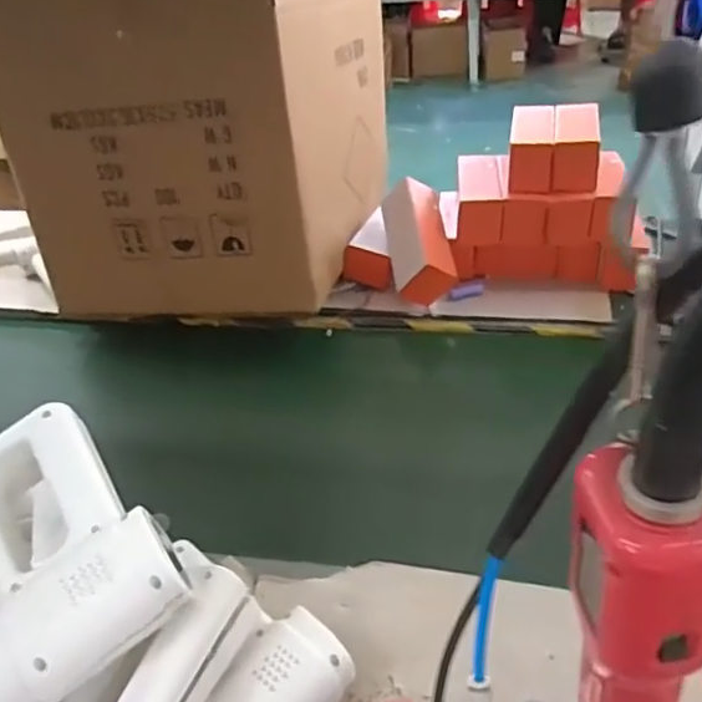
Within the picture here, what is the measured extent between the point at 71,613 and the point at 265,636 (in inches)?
5.84

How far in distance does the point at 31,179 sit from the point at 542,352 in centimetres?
68.2

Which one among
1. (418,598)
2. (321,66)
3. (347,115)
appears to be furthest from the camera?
(347,115)

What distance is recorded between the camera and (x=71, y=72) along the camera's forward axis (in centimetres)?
83.2

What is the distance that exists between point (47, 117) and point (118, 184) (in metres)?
0.10

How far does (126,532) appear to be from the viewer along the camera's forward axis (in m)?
0.44

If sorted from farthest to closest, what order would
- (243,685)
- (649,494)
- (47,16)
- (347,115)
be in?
1. (347,115)
2. (47,16)
3. (243,685)
4. (649,494)

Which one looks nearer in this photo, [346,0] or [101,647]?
[101,647]

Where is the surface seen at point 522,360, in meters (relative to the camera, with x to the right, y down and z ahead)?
(0.223, 0.013, 0.939)

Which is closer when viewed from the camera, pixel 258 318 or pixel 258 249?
pixel 258 249

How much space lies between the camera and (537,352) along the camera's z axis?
93.9 cm

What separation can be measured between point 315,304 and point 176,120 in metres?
0.27

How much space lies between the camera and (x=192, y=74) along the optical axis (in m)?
0.82

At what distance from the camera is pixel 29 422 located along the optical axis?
1.708 ft

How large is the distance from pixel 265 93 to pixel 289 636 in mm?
572

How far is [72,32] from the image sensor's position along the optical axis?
2.650 feet

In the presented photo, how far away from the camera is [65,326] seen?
104.5cm

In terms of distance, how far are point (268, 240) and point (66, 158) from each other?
25.9 centimetres

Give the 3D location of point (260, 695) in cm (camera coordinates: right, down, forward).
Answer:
(-6.0, 23.2, 47.3)

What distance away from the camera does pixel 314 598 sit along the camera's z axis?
1.963 ft

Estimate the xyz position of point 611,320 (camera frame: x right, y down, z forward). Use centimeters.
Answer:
(33.1, -3.7, 91.9)

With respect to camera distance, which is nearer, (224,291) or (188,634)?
(188,634)

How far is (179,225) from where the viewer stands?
35.13 inches
